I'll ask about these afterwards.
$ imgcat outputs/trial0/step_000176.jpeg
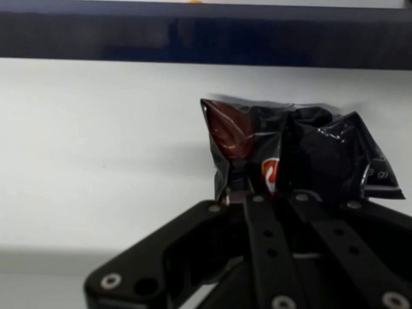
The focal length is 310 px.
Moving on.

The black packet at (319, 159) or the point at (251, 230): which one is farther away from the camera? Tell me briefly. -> It's the black packet at (319, 159).
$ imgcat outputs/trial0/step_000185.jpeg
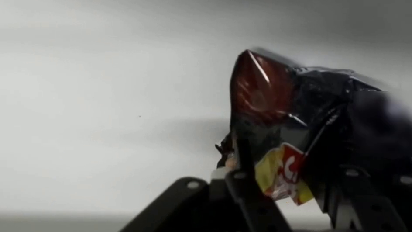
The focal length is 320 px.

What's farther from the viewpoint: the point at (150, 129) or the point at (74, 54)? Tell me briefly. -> It's the point at (150, 129).
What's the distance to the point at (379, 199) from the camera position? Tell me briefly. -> That's 99 millimetres.
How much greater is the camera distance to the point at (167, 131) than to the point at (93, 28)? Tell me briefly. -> Looks like 49 millimetres.
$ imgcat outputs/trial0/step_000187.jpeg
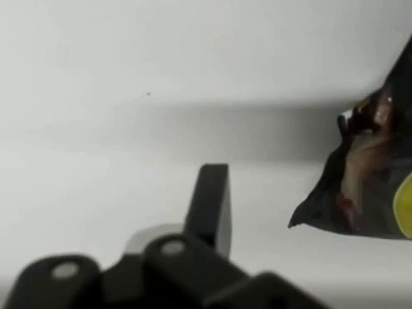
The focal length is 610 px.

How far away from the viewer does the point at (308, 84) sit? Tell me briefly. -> 201 millimetres.
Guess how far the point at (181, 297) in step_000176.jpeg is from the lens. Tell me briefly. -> Around 102 millimetres.
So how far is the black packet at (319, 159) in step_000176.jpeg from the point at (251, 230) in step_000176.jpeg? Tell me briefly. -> Just about 81 millimetres.
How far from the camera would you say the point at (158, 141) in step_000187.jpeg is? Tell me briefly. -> 237 millimetres or so.
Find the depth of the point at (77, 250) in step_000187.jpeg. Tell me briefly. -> About 304 millimetres.
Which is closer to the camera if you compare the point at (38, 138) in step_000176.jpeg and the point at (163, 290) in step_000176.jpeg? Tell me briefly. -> The point at (163, 290) in step_000176.jpeg is in front.
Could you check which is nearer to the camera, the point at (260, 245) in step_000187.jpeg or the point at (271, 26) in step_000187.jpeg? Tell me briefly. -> The point at (271, 26) in step_000187.jpeg, it seems.
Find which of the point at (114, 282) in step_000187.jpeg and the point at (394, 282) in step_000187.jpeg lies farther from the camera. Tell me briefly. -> Farther: the point at (394, 282) in step_000187.jpeg
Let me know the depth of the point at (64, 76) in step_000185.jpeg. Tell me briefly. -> About 202 millimetres.
